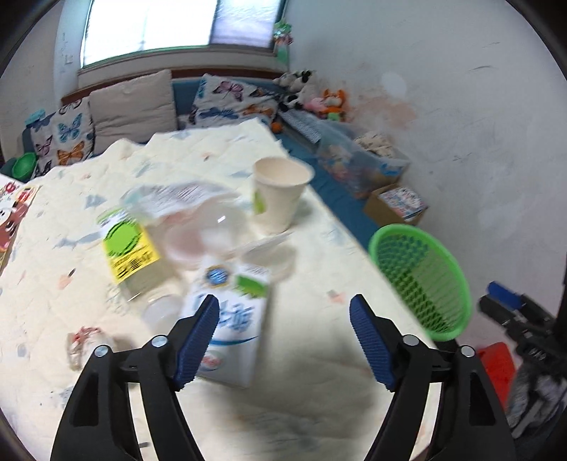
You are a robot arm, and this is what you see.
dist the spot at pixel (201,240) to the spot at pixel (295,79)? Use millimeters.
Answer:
~1643 mm.
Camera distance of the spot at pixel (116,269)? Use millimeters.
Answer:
~158 mm.
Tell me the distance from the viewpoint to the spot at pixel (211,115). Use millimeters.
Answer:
~1197 mm.
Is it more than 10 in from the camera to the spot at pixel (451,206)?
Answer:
Yes.
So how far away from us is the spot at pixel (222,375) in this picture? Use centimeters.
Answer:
~13 cm.
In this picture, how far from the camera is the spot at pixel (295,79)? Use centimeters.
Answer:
~131 cm.
